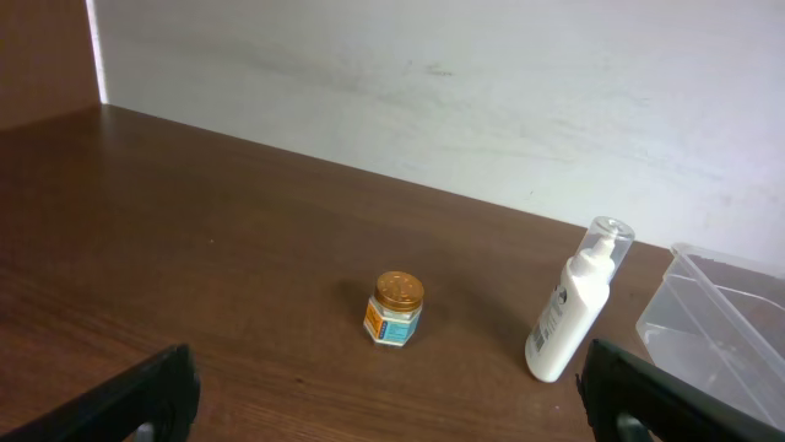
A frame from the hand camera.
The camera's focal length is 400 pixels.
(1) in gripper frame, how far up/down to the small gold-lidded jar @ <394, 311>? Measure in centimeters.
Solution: 12 cm down
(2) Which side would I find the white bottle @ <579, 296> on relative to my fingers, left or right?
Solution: Right
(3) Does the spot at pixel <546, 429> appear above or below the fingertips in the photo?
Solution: Below
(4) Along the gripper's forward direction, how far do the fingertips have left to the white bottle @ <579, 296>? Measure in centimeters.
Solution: Around 16 cm
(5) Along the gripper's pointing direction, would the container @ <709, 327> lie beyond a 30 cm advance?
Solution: No
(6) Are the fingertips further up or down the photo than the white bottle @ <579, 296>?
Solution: Down
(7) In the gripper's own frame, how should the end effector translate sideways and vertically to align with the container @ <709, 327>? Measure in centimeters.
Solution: 25 cm right / 14 cm down
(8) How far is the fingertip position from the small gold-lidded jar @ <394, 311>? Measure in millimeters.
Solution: Around 211 mm
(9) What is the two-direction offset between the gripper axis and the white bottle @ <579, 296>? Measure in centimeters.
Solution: 13 cm right / 10 cm down
